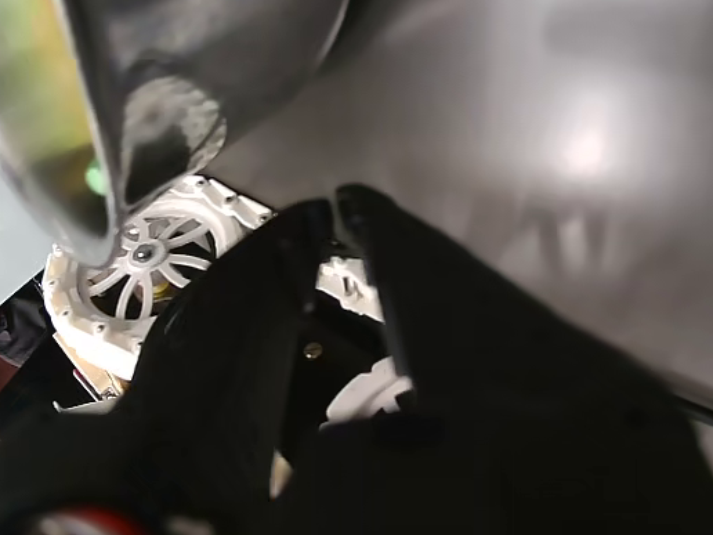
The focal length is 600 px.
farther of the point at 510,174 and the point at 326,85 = the point at 326,85
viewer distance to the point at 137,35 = 101 mm
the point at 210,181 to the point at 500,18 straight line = 200 mm
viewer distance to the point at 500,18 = 146 mm
